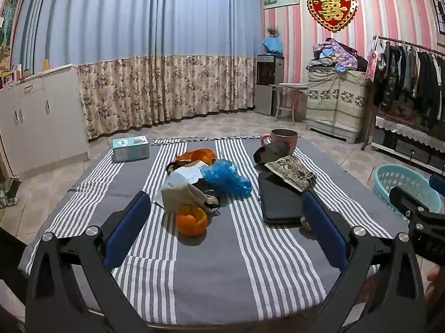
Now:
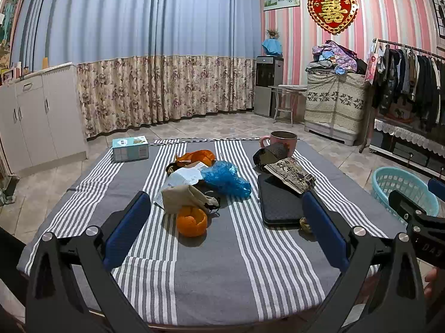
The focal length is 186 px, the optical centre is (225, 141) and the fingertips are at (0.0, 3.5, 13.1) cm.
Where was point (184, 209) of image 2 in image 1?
[183, 208]
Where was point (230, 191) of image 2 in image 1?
[230, 189]
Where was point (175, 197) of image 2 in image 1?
[174, 196]
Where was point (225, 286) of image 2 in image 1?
[225, 285]
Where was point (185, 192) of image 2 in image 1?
[185, 191]
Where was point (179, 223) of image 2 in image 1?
[178, 222]
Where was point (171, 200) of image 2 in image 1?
[170, 199]
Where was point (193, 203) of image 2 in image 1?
[193, 202]
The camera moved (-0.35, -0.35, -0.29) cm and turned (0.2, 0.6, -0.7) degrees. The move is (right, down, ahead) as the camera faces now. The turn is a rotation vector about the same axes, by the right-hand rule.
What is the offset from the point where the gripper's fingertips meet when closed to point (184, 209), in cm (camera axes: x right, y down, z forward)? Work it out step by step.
Same point in image 1: (183, 208)
Lens distortion: small
Without the rotation = (183, 208) rotated by (-0.2, -0.6, 0.7) degrees = (180, 208)
Shift in x = 180 - 184 = -4 px, too small to triangulate
Depth ~ 27.0 cm
Right of the camera ~ -6.4 cm
Down from the camera ~ 10.7 cm
From the fingertips = (right, down, depth) - fingertips = (-6.4, 10.7, 27.0) - (0.0, 3.5, 13.1) = (-6.4, 7.2, 13.9) cm
If I closed now, would that point be between the fingertips? no
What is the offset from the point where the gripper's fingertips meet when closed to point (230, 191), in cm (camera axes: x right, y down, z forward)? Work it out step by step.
Same point in image 1: (230, 189)
Lens distortion: small
Without the rotation = (230, 189) rotated by (-0.2, -0.6, 0.7) degrees = (227, 190)
Shift in x = 227 - 230 = -3 px, too small to triangulate
Depth ~ 35.2 cm
Right of the camera ~ 1.0 cm
Down from the camera ~ 9.7 cm
From the fingertips = (right, down, depth) - fingertips = (1.0, 9.7, 35.2) - (0.0, 3.5, 13.1) = (1.0, 6.2, 22.1) cm
If I closed now, would that point be between the fingertips? no
